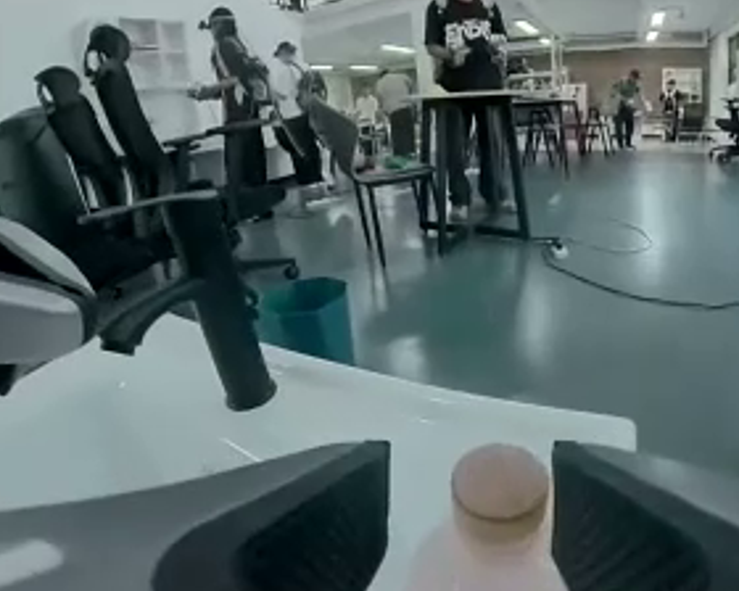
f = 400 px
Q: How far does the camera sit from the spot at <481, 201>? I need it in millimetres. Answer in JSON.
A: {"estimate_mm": 2595}
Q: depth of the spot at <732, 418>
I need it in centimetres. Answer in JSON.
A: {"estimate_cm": 67.5}
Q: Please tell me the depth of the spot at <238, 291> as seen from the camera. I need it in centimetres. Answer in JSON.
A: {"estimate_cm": 32.2}
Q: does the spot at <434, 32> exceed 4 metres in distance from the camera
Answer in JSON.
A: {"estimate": false}
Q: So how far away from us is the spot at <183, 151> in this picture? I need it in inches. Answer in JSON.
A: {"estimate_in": 70.8}
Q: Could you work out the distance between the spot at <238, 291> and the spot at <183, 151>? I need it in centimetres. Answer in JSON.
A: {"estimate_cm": 179.6}
